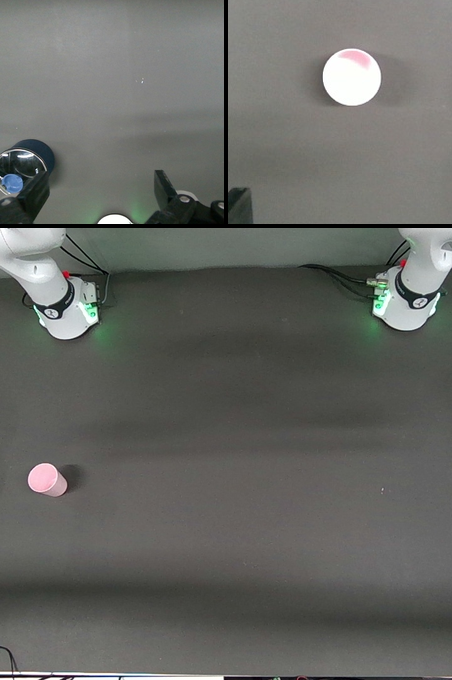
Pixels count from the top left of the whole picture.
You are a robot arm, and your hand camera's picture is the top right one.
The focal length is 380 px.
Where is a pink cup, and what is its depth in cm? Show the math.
Pixel: (350, 77)
Edge pixels: (322, 77), (381, 77)
Span in the image = 381 − 322 = 59 px
Physical span ≈ 7.9 cm
Distance = focal length × physical span / span in the image = 380 × 7.9 / 59 = 50.9 cm
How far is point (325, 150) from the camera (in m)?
0.595
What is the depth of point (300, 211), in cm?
60.8
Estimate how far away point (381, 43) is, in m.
0.576
